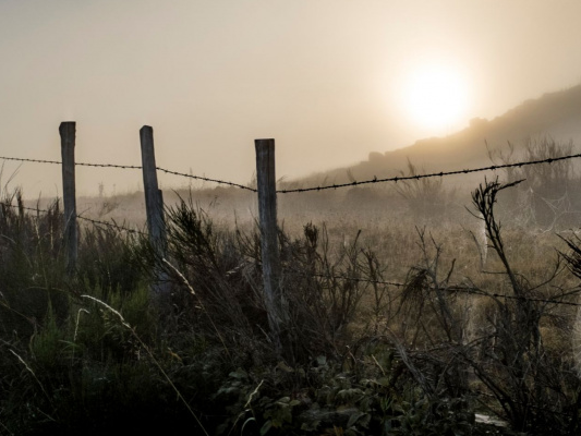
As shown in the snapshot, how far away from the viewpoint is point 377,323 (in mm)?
4151

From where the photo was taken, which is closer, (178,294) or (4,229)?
(178,294)

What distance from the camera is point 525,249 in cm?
1006

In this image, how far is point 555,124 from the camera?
5221 cm

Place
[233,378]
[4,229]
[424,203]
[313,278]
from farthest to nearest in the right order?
[424,203], [4,229], [313,278], [233,378]

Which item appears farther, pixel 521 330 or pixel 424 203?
pixel 424 203

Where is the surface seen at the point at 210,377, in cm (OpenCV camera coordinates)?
(-43, 87, 369)

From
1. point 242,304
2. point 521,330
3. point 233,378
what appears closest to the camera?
point 521,330

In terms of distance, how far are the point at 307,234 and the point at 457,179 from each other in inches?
1303

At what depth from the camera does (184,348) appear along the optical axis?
4.78 m

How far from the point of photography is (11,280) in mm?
5588

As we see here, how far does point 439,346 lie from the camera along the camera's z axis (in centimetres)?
320

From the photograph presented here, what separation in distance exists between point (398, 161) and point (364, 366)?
42.0m

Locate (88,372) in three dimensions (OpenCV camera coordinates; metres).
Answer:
(-1.11, 0.85, 3.75)

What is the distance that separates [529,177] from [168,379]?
54.0 ft

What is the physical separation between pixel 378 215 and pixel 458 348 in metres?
15.4

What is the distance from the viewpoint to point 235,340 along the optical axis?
4247mm

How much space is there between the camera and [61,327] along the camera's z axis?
16.1 ft

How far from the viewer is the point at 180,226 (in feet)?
15.0

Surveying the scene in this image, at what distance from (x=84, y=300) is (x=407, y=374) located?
270cm

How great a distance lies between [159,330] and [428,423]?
267cm

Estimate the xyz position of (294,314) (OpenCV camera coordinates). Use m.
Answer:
(0.03, 0.61, 4.27)

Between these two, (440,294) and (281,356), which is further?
(281,356)
